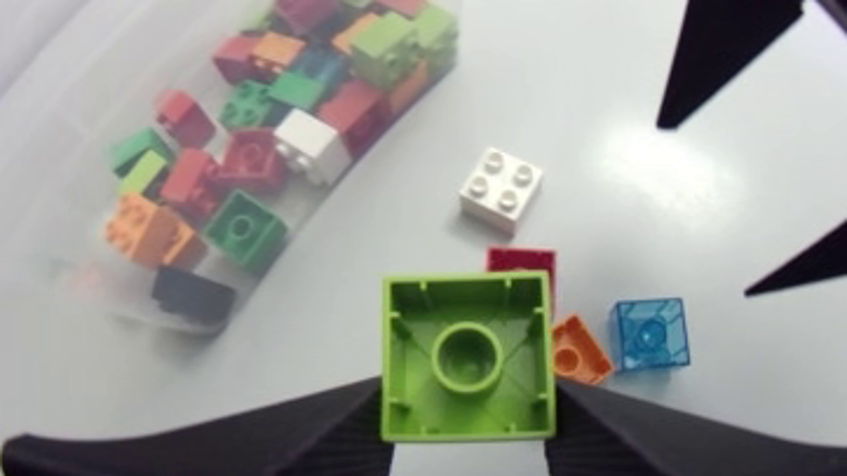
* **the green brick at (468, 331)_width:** 32 millimeters
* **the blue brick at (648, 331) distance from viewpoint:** 227 millimeters
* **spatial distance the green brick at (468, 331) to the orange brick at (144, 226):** 136 millimeters
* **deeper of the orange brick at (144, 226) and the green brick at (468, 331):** the orange brick
